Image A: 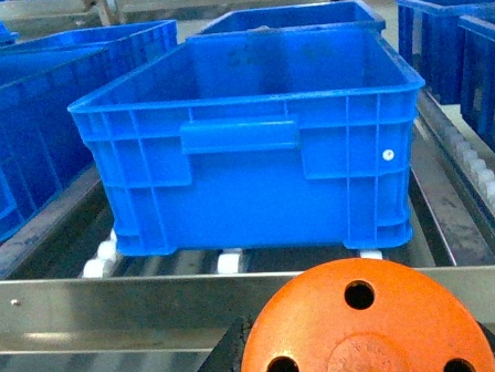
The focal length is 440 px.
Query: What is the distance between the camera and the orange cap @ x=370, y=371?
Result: From where the picture was taken, the orange cap @ x=370, y=371 is about 66 millimetres away.
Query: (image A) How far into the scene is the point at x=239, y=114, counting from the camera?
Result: The camera sees the point at x=239, y=114 at a depth of 397 millimetres.
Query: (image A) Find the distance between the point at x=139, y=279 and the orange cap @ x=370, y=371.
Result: The distance from the point at x=139, y=279 to the orange cap @ x=370, y=371 is 375 millimetres.
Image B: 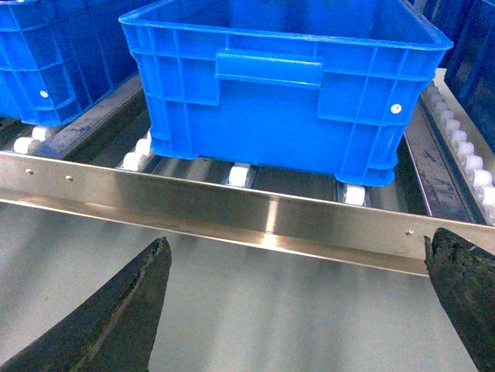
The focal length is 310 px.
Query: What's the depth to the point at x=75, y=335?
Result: Measured from the camera, the point at x=75, y=335 is 63 millimetres away.
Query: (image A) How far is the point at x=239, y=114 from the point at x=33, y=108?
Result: Measured point to point, the point at x=239, y=114 and the point at x=33, y=108 are 356 millimetres apart.
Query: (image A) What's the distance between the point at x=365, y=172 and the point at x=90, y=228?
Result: The segment joining the point at x=365, y=172 and the point at x=90, y=228 has a length of 413 millimetres.
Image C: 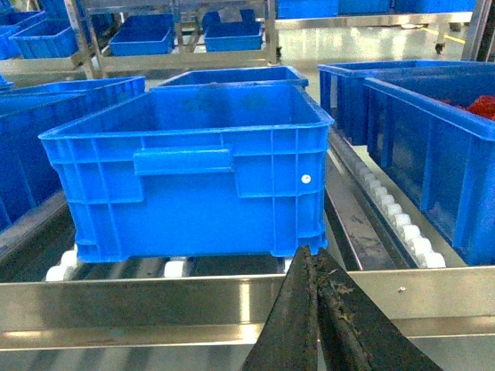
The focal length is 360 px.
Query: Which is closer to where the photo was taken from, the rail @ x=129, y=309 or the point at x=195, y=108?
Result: Measured from the camera, the closer of the rail @ x=129, y=309 and the point at x=195, y=108 is the rail @ x=129, y=309.
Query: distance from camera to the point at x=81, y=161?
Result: The image puts the point at x=81, y=161 at a depth of 385 millimetres.
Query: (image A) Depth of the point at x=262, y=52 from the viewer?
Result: The distance from the camera to the point at x=262, y=52 is 791 millimetres.
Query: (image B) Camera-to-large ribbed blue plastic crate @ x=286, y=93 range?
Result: The estimated depth of the large ribbed blue plastic crate @ x=286, y=93 from the camera is 315 millimetres.
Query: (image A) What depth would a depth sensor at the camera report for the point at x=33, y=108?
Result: The scene depth at the point at x=33, y=108 is 621 millimetres.
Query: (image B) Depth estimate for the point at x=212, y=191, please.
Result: The distance between the lens and the point at x=212, y=191 is 381 millimetres.
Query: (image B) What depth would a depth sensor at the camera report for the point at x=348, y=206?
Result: Relative to the camera, the point at x=348, y=206 sits at a depth of 355 millimetres.
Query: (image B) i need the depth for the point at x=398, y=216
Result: As far as I can tell, the point at x=398, y=216 is 347 millimetres from the camera.
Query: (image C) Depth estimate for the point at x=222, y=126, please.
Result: Along the camera's viewing axis, the point at x=222, y=126 is 785 millimetres out.
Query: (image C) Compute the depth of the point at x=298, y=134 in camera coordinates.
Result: The camera is separated from the point at x=298, y=134 by 362 millimetres.
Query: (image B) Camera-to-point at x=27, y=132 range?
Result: The distance from the camera to the point at x=27, y=132 is 495 millimetres.
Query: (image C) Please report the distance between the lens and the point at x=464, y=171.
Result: The range from the camera to the point at x=464, y=171 is 395 millimetres.
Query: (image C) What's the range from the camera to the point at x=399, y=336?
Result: Relative to the camera, the point at x=399, y=336 sits at a depth of 65 millimetres.
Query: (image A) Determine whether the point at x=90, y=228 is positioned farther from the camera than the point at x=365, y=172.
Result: yes
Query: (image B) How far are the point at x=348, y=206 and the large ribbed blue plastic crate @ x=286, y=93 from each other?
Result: A straight line from the point at x=348, y=206 to the large ribbed blue plastic crate @ x=286, y=93 would be 145 millimetres long.
